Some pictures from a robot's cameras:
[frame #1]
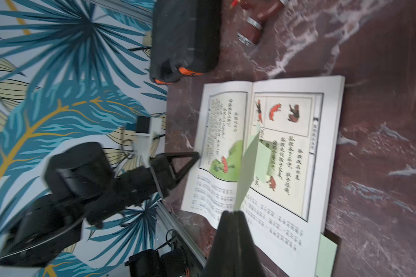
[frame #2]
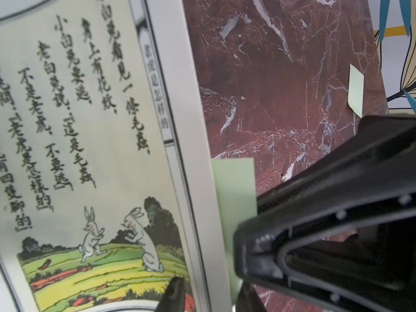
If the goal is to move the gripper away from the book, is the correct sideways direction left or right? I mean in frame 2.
Right.
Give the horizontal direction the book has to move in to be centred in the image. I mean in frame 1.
Left.
